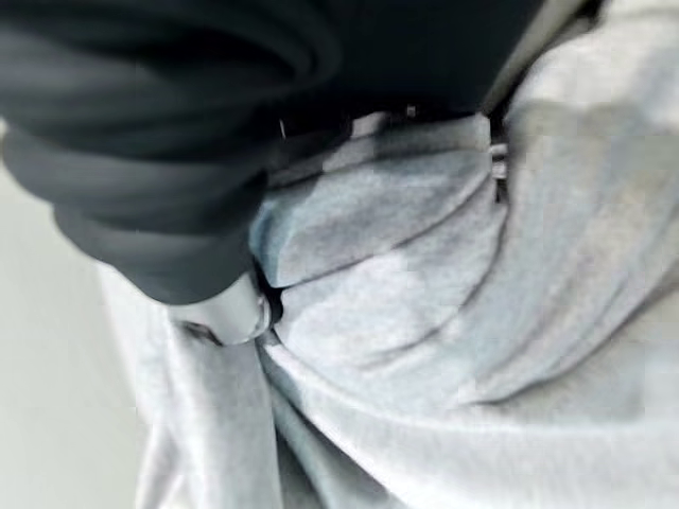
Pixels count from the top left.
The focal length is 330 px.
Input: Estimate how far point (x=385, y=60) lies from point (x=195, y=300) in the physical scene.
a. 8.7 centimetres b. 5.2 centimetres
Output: a
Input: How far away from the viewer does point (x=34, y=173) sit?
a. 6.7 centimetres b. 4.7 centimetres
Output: a
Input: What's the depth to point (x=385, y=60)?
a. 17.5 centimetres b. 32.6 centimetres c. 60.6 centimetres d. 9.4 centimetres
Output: d
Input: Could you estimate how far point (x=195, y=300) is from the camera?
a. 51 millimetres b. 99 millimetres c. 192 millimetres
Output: b
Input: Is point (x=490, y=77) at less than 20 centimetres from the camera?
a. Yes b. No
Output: a
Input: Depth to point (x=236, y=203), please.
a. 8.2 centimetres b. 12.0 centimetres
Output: a
